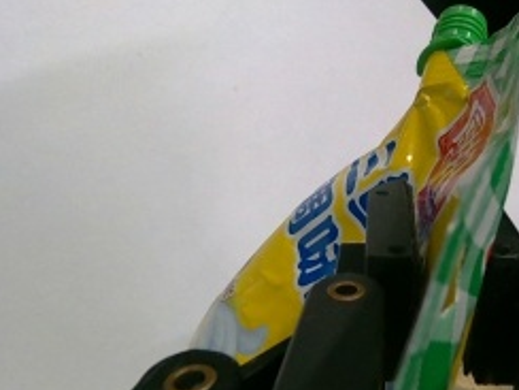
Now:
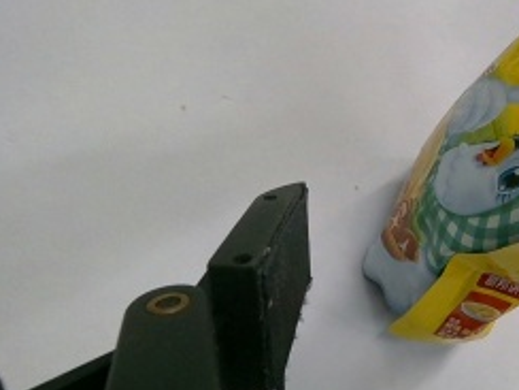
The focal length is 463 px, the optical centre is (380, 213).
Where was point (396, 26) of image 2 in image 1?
[177, 173]
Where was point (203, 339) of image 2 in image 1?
on the gripper
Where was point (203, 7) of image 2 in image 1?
out of view
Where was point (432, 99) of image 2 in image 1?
[225, 247]
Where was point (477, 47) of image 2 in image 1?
[283, 166]
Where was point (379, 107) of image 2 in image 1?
[153, 282]
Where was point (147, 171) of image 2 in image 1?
out of view
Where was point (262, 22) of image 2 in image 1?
out of view
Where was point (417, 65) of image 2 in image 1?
[205, 212]
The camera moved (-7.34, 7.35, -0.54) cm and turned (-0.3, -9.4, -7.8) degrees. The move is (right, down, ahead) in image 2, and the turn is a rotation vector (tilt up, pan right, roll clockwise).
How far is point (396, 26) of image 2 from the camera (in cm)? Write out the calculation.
Same point in image 1: (177, 173)
Lens distortion: small
With the camera's turn undone = (177, 173) rotated by (0.3, 9.4, 7.8) degrees = (269, 152)
Disparity in x = 269 - 396 = -127 px
Pixels from centre = 269 - 380 = -111 px
Depth = (focal length * move right - pixels from centre * move ahead) / disparity = (463 * (-7.34) - (-111) * (-0.54)) / (-127) = (-3398.42 - 59.94) / (-127) = -3458.36 / (-127) = 27.2 cm
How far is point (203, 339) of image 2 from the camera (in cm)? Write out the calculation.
Same point in image 1: it moves with the camera, so can't triangulate
Depth by eye ≈ 6.3 cm
